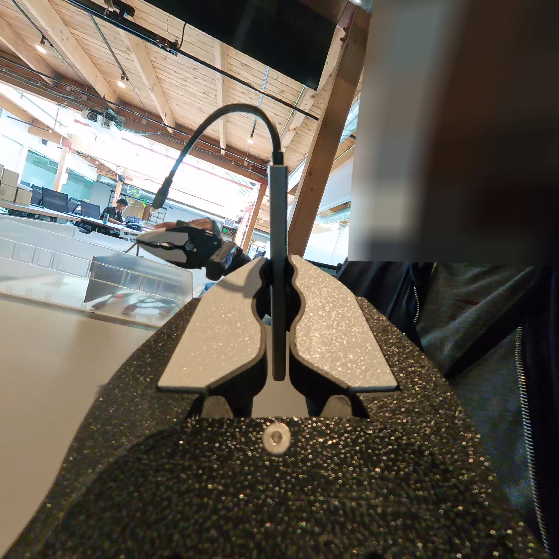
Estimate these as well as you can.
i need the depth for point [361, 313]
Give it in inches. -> 3.4 in
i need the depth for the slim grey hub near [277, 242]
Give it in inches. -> 4.5 in
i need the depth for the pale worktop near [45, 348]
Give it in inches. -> 9.5 in
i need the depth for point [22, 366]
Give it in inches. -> 8.1 in
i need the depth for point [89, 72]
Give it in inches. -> 167.6 in
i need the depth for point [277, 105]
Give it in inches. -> 154.4 in
